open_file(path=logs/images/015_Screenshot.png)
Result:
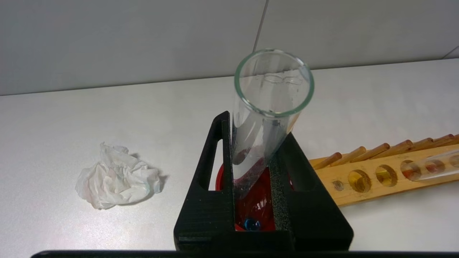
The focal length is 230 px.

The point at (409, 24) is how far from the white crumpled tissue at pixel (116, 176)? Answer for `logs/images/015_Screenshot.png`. About 45.8 centimetres.
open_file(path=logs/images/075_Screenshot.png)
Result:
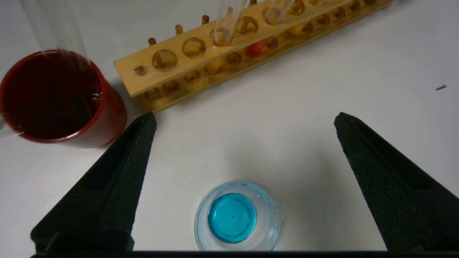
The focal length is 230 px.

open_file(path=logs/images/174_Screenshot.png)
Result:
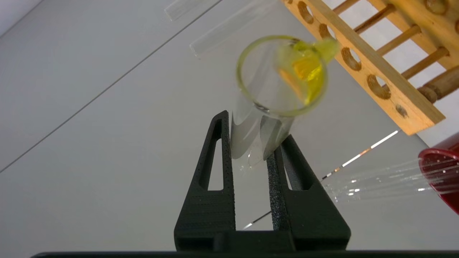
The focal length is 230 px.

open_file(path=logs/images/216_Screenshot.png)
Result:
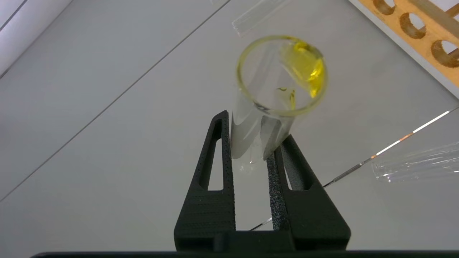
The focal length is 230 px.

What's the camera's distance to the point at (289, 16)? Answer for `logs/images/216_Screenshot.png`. I'd estimate 42.3 centimetres.
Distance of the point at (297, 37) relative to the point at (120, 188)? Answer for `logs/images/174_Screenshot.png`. Just about 44.3 centimetres.
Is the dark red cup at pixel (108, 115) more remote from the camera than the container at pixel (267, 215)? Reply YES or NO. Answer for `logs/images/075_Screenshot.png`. NO
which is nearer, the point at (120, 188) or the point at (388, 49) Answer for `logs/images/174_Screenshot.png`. That would be the point at (388, 49).
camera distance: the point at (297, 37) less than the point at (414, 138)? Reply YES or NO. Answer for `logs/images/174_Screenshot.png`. NO
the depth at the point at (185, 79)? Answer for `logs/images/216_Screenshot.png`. The camera is 48.2 centimetres from the point at (185, 79).
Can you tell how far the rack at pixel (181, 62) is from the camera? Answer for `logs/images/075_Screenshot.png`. That's 21.3 centimetres.
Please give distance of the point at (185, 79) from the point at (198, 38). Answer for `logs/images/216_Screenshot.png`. They're about 9.3 centimetres apart.
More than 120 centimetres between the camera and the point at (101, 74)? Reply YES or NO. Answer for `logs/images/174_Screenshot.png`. NO
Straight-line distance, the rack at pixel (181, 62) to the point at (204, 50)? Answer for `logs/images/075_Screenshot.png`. That's roughly 2.6 centimetres.
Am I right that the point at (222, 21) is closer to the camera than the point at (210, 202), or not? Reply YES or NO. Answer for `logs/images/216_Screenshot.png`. NO
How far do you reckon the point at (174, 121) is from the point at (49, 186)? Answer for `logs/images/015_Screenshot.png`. Somewhere around 16.6 centimetres.
